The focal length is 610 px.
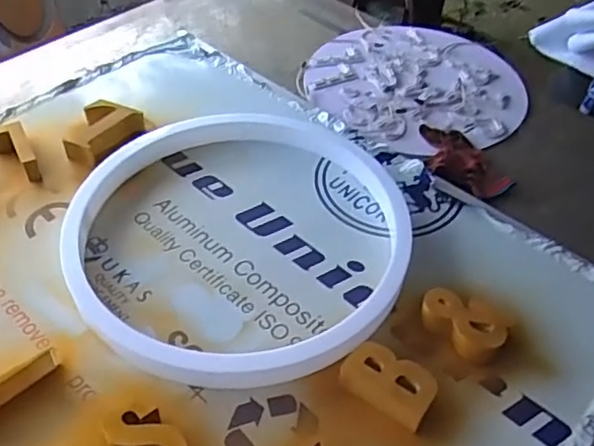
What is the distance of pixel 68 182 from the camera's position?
3.345 feet

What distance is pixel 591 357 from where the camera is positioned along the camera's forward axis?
0.84 meters

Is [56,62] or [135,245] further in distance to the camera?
[56,62]

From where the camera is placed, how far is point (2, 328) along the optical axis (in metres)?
0.81

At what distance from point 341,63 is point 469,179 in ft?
1.44

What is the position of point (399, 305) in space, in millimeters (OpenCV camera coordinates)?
(143, 116, 845)

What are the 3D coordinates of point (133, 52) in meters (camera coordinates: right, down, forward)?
(-0.355, -0.369, 1.314)

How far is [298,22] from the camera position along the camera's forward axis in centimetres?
156.4

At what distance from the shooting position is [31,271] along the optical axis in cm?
87.9

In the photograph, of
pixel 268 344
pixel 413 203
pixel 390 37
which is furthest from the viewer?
pixel 390 37

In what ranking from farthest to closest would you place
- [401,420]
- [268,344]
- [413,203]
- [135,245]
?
1. [413,203]
2. [135,245]
3. [268,344]
4. [401,420]

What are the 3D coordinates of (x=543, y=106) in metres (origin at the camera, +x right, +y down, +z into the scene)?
(0.527, -0.250, 1.299)

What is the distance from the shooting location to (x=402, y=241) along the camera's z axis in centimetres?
90.0

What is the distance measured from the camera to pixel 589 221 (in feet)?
3.62

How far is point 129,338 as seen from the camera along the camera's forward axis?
78.2 centimetres

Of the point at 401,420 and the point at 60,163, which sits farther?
the point at 60,163

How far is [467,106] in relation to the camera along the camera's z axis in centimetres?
126.8

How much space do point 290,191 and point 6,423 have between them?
1.778 ft

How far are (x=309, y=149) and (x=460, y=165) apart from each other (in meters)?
0.28

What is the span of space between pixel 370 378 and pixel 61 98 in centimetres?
81.1

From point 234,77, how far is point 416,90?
38.5 cm

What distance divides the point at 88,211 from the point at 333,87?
60.8 centimetres

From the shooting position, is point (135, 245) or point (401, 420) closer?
point (401, 420)
